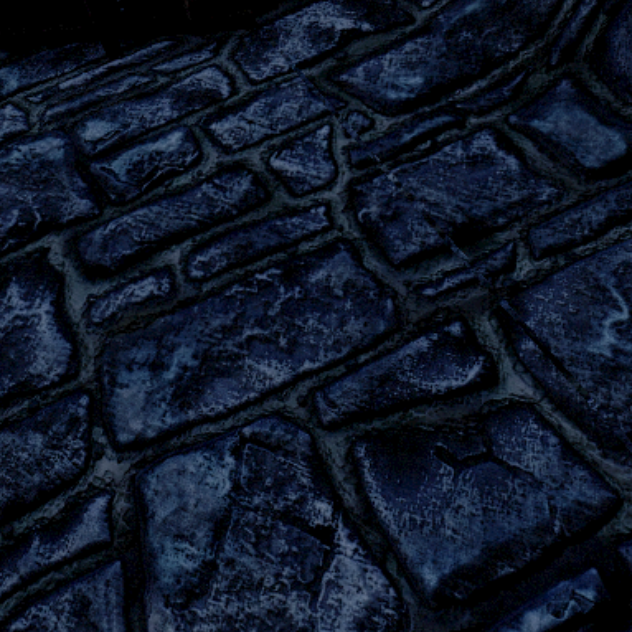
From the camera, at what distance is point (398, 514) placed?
1.83m

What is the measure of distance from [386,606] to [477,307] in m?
1.12

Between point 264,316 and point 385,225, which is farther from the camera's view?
point 385,225

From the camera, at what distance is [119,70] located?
121 inches

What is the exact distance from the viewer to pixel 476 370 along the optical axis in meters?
2.06

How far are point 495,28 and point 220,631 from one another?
3107 mm

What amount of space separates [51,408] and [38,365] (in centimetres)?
22

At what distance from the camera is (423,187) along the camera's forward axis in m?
2.51

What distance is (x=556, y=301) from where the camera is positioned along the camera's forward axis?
2.20 meters

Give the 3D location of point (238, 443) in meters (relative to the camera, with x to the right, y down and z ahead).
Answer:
(-0.30, 0.46, 1.95)

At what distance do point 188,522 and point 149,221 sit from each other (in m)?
1.38

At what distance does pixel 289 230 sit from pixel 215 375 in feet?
2.51

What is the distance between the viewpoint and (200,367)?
2.10 m

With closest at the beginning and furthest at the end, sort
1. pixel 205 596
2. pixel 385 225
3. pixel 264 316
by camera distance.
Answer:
pixel 205 596 → pixel 264 316 → pixel 385 225

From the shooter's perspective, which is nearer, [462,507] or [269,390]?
[462,507]

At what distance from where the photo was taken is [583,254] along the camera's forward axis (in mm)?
2293

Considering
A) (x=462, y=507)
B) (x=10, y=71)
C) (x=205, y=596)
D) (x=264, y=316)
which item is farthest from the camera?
(x=10, y=71)

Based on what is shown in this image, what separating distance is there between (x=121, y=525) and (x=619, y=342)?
191cm

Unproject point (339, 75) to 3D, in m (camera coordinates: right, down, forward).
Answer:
(0.12, -1.37, 2.93)

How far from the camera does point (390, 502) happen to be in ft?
6.06

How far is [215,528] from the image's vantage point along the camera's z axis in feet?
5.95

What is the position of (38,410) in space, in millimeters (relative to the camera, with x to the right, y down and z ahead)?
(-1118, 376, 2024)

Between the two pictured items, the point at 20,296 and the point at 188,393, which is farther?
the point at 20,296
